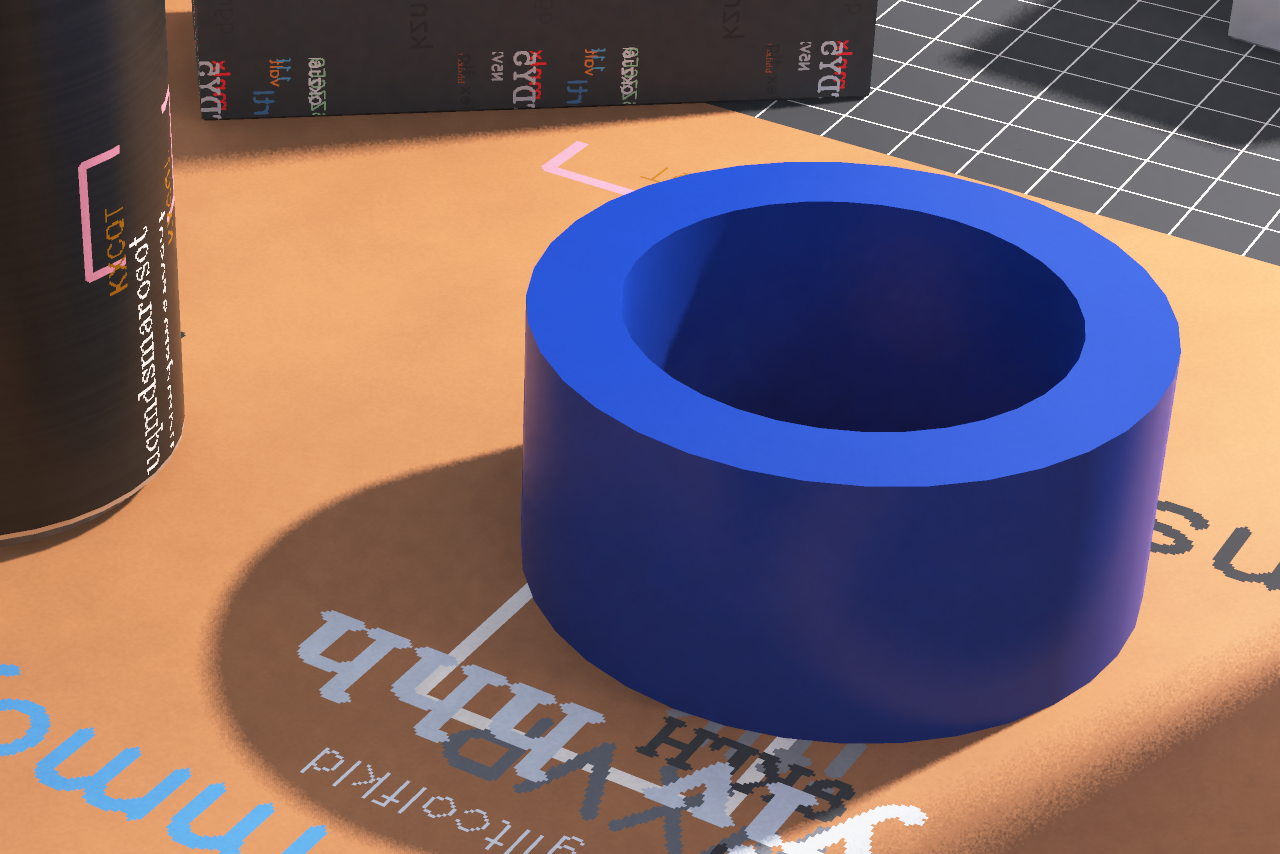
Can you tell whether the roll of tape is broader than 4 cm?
yes

